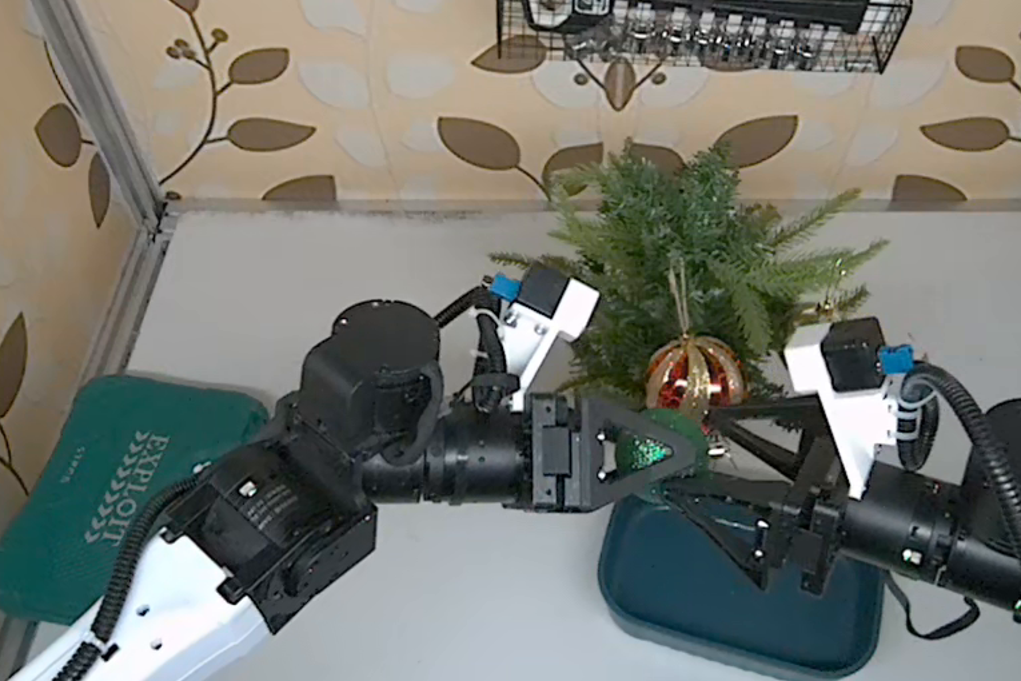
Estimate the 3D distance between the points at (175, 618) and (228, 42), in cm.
79.3
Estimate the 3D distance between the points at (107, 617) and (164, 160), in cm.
87.2
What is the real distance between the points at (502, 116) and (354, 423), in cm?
73.6
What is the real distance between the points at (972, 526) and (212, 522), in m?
0.381
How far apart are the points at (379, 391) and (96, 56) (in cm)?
81.0
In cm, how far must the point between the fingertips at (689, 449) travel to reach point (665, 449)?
3.8
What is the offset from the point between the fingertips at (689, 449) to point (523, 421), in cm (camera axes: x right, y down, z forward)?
-10.1, -2.2, -4.0
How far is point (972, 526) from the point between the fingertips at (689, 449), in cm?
17.1
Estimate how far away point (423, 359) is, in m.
0.495
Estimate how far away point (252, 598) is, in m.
0.466
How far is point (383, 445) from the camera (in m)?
0.514
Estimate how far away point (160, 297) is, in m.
1.155
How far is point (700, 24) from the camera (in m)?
0.889
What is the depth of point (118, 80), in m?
1.132
